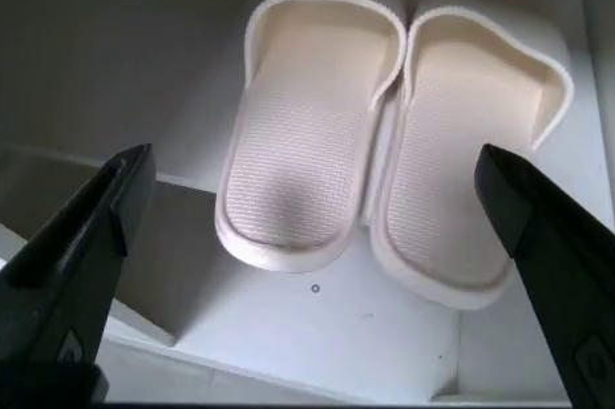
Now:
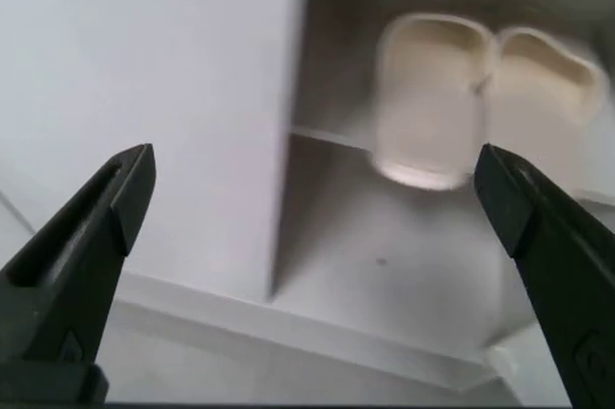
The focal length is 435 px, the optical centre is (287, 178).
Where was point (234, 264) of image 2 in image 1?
hidden
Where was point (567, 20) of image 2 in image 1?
out of view
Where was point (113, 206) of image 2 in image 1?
on the gripper
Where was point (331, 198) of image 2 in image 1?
hidden
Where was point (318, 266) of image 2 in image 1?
[236, 298]
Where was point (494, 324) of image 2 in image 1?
[450, 371]
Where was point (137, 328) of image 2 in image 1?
hidden
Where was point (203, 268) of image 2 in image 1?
hidden
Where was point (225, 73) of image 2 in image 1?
out of view
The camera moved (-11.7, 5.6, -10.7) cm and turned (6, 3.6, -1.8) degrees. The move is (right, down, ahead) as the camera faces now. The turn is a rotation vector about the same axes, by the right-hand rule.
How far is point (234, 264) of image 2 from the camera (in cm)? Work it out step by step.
Match in image 1: hidden, so can't triangulate
Depth by eye ≈ 41.5 cm
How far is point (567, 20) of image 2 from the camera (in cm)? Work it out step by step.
Match in image 1: out of view, so can't triangulate
Depth by eye ≈ 41.7 cm
